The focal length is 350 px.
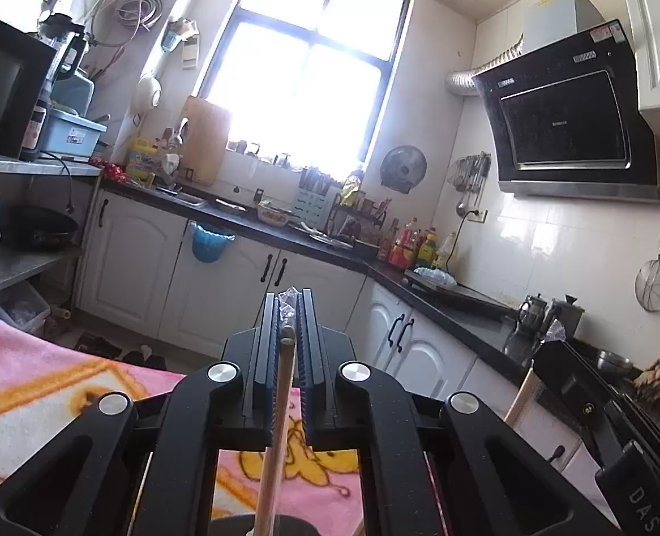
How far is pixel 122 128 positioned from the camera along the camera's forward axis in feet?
4.64

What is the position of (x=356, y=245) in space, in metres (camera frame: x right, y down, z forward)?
(0.140, -0.116, 1.818)

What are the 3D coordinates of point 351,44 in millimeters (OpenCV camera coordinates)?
(191, -1472, 1988)

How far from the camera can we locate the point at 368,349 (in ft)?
4.51

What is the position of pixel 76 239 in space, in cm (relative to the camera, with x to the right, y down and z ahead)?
(-106.1, -9.3, 118.7)

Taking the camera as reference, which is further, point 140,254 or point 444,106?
point 444,106

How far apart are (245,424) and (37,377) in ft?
1.53

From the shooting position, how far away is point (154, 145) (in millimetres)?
1653

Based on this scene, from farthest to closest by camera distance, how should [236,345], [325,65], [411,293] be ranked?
1. [325,65]
2. [411,293]
3. [236,345]

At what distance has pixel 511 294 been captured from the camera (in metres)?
1.42

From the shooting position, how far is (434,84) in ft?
6.74

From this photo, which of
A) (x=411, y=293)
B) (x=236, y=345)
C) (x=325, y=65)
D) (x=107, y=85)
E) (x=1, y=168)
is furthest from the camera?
(x=325, y=65)

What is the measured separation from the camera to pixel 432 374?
0.97 metres

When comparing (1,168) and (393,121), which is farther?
(393,121)

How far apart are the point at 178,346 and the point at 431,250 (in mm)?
1390

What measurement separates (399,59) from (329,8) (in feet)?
1.99

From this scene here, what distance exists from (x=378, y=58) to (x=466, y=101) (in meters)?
0.67

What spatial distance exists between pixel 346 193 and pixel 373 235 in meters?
0.28

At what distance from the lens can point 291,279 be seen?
150.1 centimetres

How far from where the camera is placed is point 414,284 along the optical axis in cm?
137.9

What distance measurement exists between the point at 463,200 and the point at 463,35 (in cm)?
132.5

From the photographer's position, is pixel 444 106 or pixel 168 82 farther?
pixel 444 106

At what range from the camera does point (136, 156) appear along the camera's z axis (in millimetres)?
1599
